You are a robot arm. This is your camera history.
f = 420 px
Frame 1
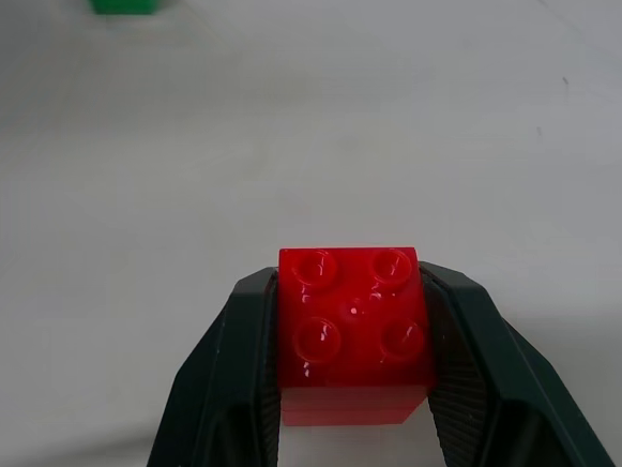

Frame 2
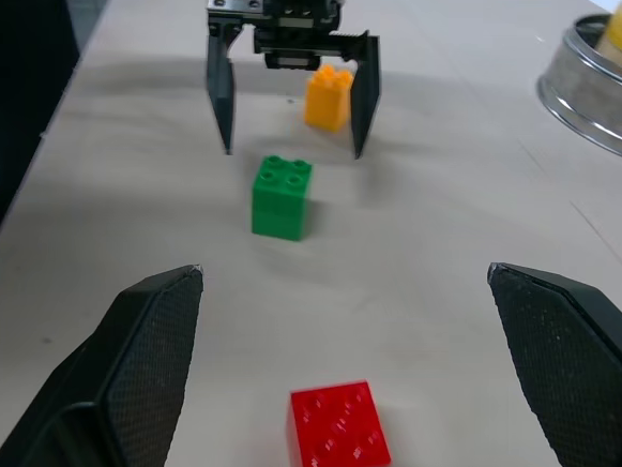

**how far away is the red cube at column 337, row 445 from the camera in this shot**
14.4 cm.

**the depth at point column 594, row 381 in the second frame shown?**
6.7 cm.

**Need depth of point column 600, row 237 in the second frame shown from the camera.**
28.4 cm.

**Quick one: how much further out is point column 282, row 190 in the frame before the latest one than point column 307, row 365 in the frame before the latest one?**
7.6 cm.

